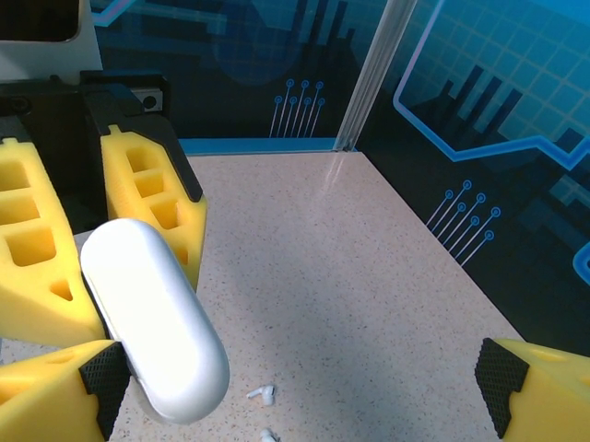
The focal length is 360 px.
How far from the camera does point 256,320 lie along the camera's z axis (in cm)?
48.9

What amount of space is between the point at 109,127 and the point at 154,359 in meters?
0.08

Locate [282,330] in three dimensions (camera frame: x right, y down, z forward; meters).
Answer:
(-0.019, 0.143, 0.490)

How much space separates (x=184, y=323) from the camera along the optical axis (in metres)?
0.09

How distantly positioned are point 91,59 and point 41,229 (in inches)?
3.09

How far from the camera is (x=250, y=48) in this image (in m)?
0.69

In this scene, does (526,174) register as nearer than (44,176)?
No

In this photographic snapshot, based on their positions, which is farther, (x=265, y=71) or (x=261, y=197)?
(x=265, y=71)

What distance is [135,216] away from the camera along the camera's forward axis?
11.8 cm

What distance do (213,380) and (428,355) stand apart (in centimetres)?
50.3

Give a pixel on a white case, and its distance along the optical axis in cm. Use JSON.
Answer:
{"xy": [157, 322], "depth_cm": 9.2}

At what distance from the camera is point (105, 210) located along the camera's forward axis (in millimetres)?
164

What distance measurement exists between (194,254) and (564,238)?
1.948ft

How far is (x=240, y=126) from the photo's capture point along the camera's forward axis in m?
0.80

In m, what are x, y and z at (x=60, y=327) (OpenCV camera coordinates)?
(-0.063, 0.028, 0.096)

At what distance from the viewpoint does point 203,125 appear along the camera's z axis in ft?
2.50

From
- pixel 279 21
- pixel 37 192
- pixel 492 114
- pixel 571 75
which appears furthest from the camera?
pixel 279 21

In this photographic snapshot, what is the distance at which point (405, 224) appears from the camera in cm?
73.5
